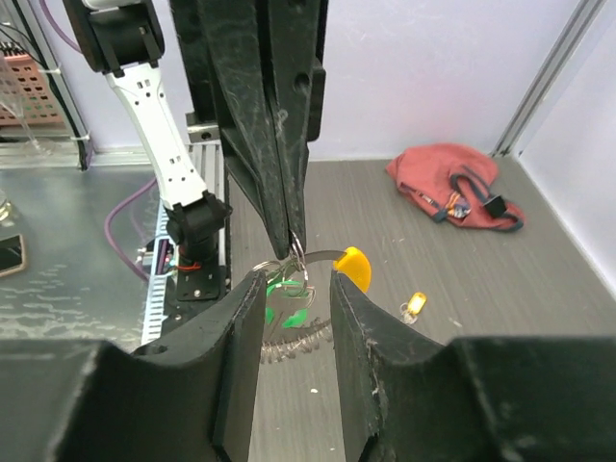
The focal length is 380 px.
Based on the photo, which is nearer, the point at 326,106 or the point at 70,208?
the point at 70,208

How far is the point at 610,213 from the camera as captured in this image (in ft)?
2.352

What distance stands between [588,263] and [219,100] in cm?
83.0

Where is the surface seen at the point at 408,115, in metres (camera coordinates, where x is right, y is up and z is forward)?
(0.248, 0.279, 0.882)

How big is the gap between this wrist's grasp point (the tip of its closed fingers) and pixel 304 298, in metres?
0.060

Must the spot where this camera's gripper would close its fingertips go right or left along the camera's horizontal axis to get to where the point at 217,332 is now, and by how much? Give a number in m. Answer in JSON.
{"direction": "left", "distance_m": 0.017}

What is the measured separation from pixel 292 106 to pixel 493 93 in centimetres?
86.4

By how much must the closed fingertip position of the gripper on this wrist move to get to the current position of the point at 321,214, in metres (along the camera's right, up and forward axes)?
(0.041, 0.061, 0.621)

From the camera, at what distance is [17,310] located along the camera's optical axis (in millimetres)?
588

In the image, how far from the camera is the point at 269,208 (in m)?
0.180

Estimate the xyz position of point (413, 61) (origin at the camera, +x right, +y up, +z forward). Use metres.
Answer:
(0.229, 0.361, 0.779)

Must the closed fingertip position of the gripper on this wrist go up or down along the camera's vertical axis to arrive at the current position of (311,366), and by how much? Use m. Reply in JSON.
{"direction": "down", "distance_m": 0.180}

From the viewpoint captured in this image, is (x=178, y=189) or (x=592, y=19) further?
(x=592, y=19)

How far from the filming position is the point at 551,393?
32 mm

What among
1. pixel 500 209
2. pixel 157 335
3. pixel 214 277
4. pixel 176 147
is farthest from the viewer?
pixel 500 209

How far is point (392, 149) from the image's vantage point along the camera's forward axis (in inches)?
37.50

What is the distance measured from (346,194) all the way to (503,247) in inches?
13.07

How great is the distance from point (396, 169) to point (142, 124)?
54.7 centimetres

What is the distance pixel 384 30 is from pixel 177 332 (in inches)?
30.94

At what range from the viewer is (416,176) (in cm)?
80.3

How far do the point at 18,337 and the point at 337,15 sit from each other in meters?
0.756

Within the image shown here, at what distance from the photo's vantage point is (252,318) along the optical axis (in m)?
0.107

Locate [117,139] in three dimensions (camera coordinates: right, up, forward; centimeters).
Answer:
(-40.2, 20.9, 81.5)

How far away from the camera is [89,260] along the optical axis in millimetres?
657

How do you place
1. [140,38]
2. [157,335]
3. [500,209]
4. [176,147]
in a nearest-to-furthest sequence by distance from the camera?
[140,38]
[176,147]
[157,335]
[500,209]

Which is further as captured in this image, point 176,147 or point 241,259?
point 241,259

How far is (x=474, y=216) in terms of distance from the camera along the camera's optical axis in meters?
0.760
